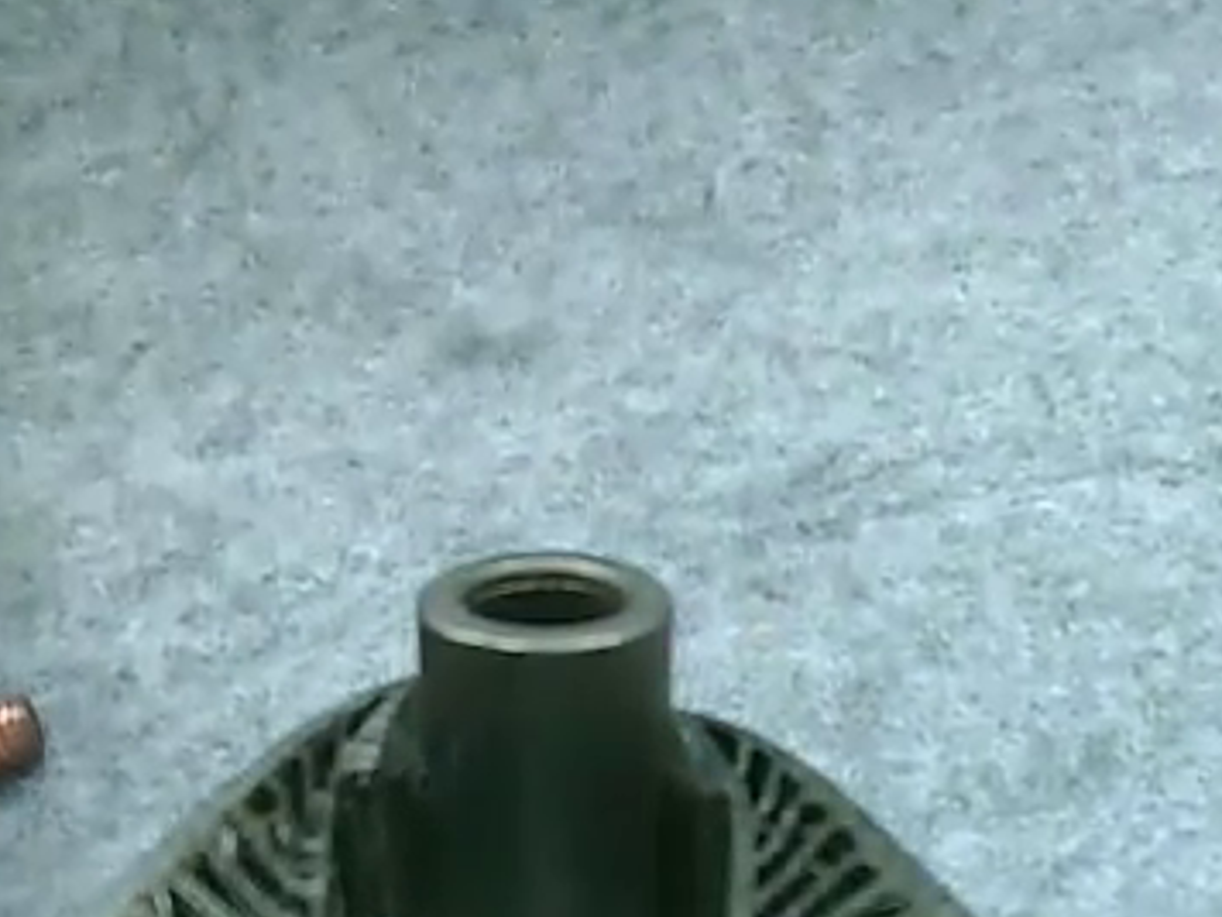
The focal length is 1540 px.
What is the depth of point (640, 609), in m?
0.115
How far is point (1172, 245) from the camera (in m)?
0.231
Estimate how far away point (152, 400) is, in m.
0.229
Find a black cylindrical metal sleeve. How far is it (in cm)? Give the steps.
Pixel: (550, 746)
Edge pixels: (433, 825), (660, 813)
Span in the image = √((660 - 433)² + (825 - 813)²) = 227 px
Actual span ≈ 1.7 cm
Depth = focal length · actual span / span in the image = 1540 · 1.7 / 227 = 11.5 cm
